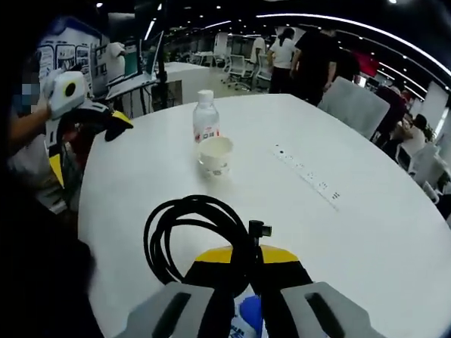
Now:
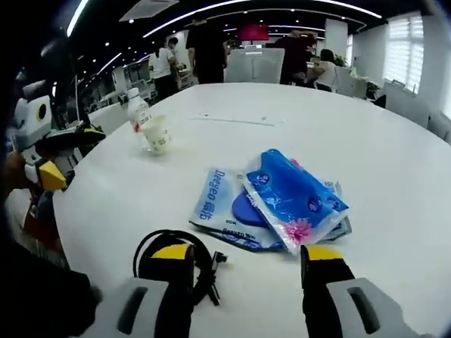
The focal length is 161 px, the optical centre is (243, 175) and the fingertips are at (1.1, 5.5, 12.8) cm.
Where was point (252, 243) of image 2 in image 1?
[238, 336]
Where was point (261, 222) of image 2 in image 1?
[256, 325]
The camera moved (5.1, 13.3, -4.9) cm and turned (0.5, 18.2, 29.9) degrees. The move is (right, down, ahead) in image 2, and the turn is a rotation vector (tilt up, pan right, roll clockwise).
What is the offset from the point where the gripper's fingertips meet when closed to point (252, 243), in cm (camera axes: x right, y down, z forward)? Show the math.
Match in image 1: (238, 336)
Lens distortion: too large to triangulate
Depth by eye ≈ 19.4 cm
Right of the camera ≈ 1.1 cm
Down from the camera ≈ 8.7 cm
Offset = (right, down, depth) − fingertips = (1.1, 8.7, 19.4) − (1.1, 5.5, 12.8) = (0.0, 3.2, 6.6) cm
Between the fingers? no
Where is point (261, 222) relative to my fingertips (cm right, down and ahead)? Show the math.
Match in image 1: (256, 325)
Lens distortion: too large to triangulate
Depth by eye ≈ 20.8 cm
Right of the camera ≈ 2.3 cm
Down from the camera ≈ 6.3 cm
Offset = (right, down, depth) − fingertips = (2.3, 6.3, 20.8) − (1.1, 5.5, 12.8) = (1.2, 0.8, 8.0) cm
Between the fingers? no
